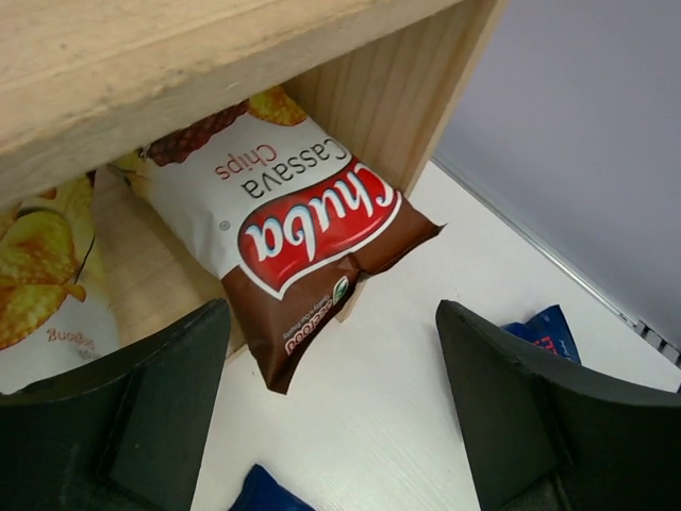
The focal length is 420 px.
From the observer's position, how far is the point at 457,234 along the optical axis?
25.36 inches

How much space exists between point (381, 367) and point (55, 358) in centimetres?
38.5

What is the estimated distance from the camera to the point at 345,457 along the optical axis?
45.3cm

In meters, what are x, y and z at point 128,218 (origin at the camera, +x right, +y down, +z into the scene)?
(-0.160, -0.030, 0.309)

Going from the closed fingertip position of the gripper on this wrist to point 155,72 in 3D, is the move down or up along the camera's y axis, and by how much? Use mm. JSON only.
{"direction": "up", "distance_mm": 62}

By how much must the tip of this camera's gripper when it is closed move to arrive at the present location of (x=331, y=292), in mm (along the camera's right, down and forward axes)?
(-5, 1, 110)

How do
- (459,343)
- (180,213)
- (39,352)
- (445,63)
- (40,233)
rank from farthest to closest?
(180,213) > (445,63) > (40,233) > (39,352) > (459,343)

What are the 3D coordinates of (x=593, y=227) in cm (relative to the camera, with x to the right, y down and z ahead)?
(39.5, -5.1, 64.7)

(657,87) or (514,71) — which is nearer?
(657,87)

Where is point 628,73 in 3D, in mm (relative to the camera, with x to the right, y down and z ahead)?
(355, -230, 508)

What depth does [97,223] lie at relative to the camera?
11.91 inches

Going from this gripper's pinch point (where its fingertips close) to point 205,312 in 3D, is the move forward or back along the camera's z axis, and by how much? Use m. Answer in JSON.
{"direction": "back", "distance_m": 0.021}

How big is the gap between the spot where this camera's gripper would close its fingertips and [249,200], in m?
0.123

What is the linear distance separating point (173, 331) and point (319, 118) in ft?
0.833

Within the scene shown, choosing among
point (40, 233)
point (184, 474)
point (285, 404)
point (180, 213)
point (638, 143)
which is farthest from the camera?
point (638, 143)

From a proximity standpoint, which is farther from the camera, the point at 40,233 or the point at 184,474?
the point at 40,233

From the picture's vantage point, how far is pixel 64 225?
0.223 meters

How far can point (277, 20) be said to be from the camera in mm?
110

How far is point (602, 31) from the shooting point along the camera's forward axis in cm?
50.3

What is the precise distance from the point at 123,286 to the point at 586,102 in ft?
1.973

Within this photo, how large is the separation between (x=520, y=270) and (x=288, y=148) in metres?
0.480

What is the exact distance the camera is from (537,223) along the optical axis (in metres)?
0.711

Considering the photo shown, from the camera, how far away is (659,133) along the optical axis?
0.520m

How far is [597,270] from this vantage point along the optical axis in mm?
683

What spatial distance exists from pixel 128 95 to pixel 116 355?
0.058 m

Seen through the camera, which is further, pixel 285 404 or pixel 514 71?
pixel 514 71

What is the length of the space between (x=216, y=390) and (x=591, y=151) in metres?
0.634
